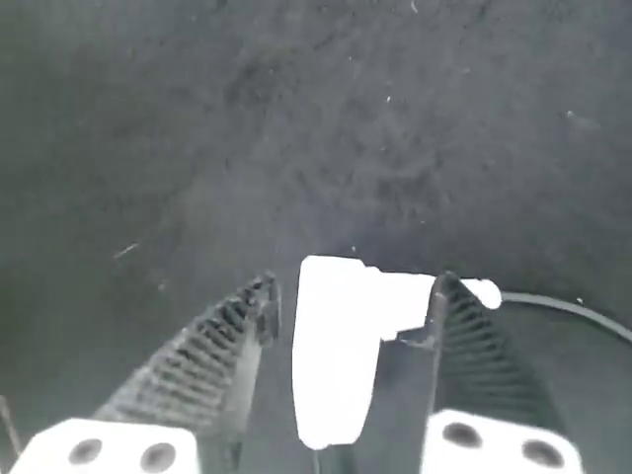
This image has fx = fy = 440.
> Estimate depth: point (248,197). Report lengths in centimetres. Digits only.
14.2
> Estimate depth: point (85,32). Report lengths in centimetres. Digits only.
13.3
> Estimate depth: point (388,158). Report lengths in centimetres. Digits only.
13.6
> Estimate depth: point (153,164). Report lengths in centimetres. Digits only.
14.1
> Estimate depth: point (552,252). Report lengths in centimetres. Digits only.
13.9
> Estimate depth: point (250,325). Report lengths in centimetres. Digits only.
10.9
